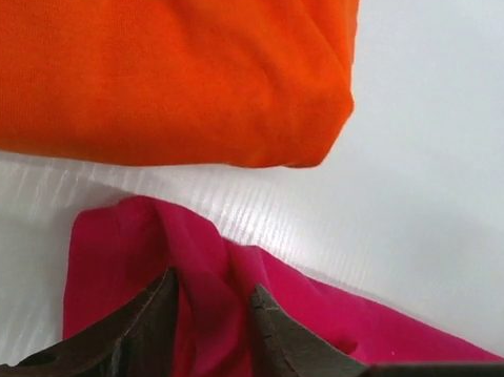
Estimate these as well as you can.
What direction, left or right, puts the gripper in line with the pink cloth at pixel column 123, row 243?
Measured against the claw, the pink cloth at pixel column 123, row 243 lies left.
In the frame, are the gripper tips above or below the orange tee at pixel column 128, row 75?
In the frame, the gripper tips are below the orange tee at pixel column 128, row 75.
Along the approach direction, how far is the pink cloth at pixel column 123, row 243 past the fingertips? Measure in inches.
The approach-axis offset between the TCP and the pink cloth at pixel column 123, row 243 is 0.7 in.
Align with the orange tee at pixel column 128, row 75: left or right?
In the photo, the orange tee at pixel column 128, row 75 is found to the left of the gripper.
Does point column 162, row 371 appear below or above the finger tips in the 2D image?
Point column 162, row 371 appears below the finger tips in the 2D image.
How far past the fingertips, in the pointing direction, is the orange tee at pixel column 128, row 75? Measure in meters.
For the fingertips to be even with the orange tee at pixel column 128, row 75, the arm must advance 0.025 m.
